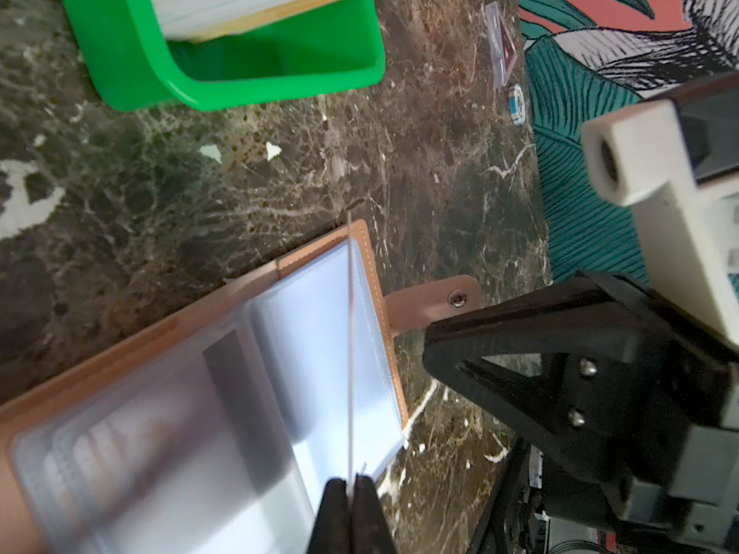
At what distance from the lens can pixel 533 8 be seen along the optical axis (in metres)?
0.563

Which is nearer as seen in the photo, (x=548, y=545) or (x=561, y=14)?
(x=548, y=545)

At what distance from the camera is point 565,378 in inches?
6.94

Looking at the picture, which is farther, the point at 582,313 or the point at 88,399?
the point at 582,313

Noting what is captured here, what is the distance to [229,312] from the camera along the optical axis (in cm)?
12.7

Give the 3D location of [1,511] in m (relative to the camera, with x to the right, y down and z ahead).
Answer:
(-0.072, 0.043, 0.079)

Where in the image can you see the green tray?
(125,52)

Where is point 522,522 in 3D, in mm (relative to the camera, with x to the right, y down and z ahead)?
(122, 184, 349)

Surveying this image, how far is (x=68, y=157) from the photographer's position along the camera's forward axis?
98mm

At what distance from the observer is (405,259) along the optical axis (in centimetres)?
23.8

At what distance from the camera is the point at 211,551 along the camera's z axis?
0.117 meters

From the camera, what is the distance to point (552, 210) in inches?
24.34

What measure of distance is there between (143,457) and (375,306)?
11.5 cm

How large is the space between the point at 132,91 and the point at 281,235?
7.2 cm

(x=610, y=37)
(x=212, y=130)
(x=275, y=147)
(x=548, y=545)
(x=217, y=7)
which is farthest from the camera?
(x=610, y=37)

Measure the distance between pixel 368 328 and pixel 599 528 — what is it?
0.302 m

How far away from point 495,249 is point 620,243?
0.315 meters

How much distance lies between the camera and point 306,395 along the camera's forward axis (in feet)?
0.502
